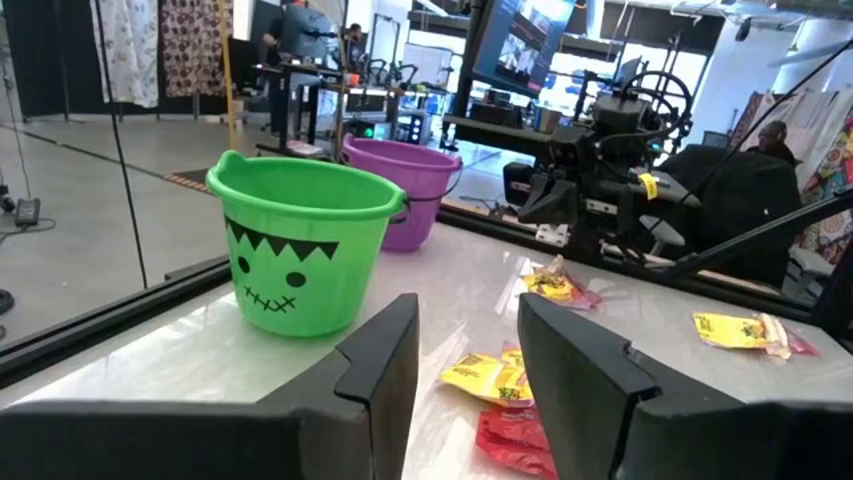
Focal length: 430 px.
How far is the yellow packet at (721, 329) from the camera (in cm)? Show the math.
Real size ≈ 8.6 cm
Endpoints: (696, 327), (764, 335)
Size in pixels = √((764 - 696)² + (335 - 327)²) = 68 px
Distance from the camera = focal length · real size / size in pixels = 430 · 8.6 / 68 = 54.4 cm
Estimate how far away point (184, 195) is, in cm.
311.6
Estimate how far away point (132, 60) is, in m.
4.190
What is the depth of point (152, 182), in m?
3.270
